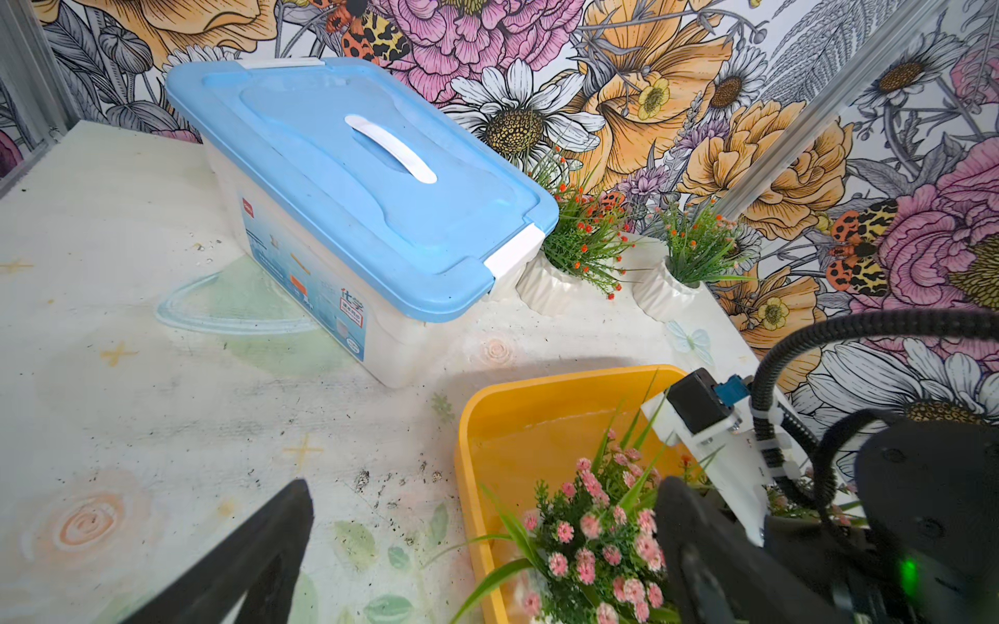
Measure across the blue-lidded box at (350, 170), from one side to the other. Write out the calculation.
Physical size ≈ 26.2 cm
Edges: (261, 265), (420, 97)
Apparent size = sqrt((420 - 261)^2 + (265 - 97)^2) = 231 px
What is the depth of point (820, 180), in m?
0.689
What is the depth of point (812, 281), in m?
0.696
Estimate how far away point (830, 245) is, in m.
0.673
